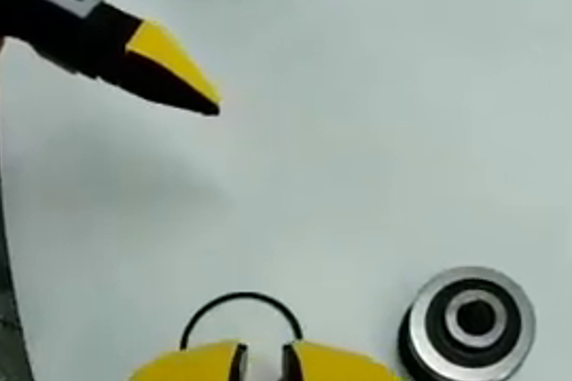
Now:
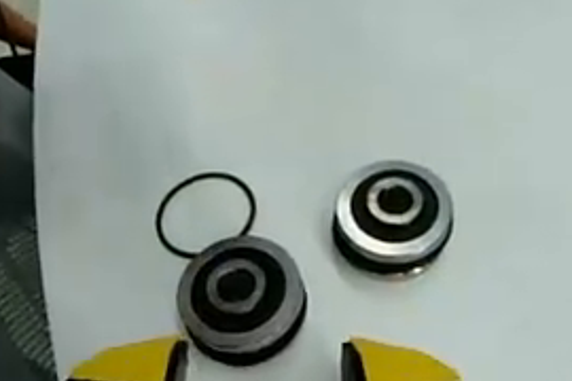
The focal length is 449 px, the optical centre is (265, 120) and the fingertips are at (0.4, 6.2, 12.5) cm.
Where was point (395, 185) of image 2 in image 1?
[474, 299]
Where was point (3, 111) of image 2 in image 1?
out of view
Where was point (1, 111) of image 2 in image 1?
out of view
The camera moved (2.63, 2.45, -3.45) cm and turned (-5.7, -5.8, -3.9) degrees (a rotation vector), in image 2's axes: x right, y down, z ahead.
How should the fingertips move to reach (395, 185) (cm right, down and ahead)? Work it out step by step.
In image 1: (474, 299)
Lens distortion: too large to triangulate
Depth ≈ 15.5 cm
Right of the camera = (x - centre x) * depth / focal length = (395 - 265) * 15.5 / 449 = 4.5 cm
Down from the camera = (y - centre y) * depth / focal length = (185 - 120) * 15.5 / 449 = 2.2 cm
Offset = (right, down, depth) - fingertips = (4.5, 2.2, 15.5) - (0.4, 6.2, 12.5) = (4.1, -4.0, 3.0) cm
Would closing now pinch that exact spot? no
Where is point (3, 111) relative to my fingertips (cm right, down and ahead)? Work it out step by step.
In image 1: out of view, so can't triangulate
Depth ≈ 25.9 cm
Right of the camera ≈ -17.2 cm
Down from the camera ≈ -0.6 cm
Offset = (right, down, depth) - fingertips = (-17.2, -0.6, 25.9) - (0.4, 6.2, 12.5) = (-17.6, -6.8, 13.4) cm
Would closing now pinch that exact spot? no
